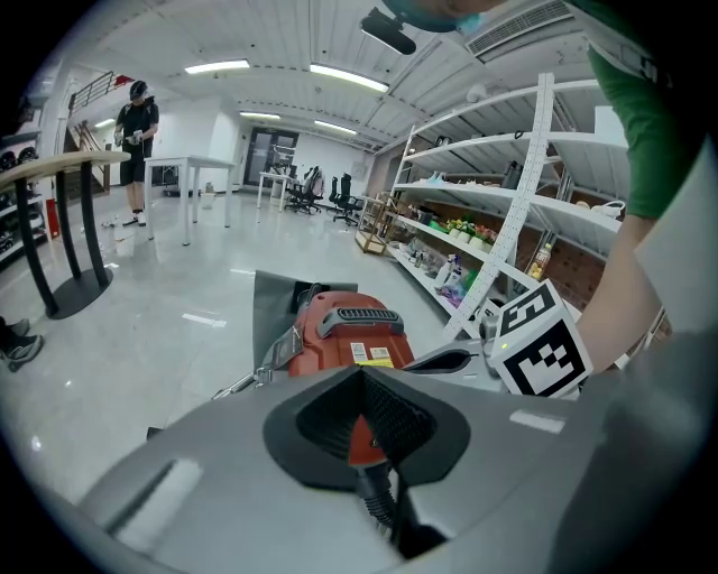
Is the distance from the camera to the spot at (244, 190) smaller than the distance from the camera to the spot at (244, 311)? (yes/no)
No
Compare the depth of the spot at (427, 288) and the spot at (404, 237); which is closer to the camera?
spot at (427, 288)
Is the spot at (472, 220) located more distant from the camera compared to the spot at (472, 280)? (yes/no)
Yes
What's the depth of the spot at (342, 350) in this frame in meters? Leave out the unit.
0.23
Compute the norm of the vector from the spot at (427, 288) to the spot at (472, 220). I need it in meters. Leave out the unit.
0.96
